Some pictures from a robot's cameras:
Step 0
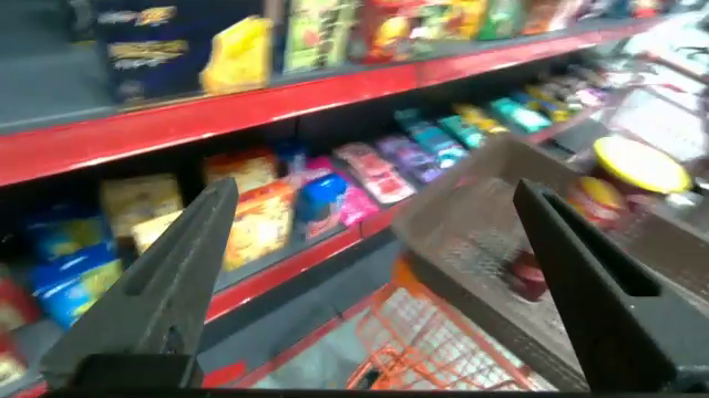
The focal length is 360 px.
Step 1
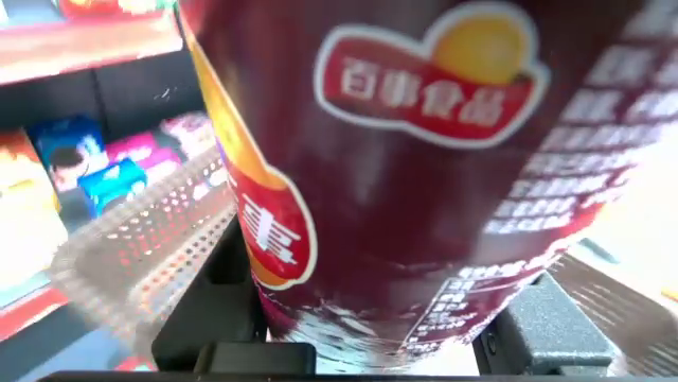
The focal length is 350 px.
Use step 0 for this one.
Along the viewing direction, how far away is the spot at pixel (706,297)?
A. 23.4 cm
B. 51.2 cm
B. 51.2 cm
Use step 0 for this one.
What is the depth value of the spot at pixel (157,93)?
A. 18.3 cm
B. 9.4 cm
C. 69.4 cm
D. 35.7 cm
D. 35.7 cm
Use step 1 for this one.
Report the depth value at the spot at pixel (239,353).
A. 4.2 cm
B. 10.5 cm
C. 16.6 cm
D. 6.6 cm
D. 6.6 cm
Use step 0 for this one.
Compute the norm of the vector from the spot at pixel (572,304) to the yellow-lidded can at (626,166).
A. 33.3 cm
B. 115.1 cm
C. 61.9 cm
A. 33.3 cm
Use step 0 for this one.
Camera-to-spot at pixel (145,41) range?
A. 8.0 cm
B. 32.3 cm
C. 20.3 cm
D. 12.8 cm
B. 32.3 cm
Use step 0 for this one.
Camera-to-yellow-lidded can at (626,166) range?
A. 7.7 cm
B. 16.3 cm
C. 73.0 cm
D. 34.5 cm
D. 34.5 cm
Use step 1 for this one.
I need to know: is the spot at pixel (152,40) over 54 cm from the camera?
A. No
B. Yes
A. No
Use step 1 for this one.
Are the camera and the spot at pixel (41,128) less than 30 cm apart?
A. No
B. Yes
A. No
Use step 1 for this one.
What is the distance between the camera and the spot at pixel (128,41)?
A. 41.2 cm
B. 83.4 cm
A. 41.2 cm
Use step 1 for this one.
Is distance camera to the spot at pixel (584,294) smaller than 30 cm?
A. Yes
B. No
B. No
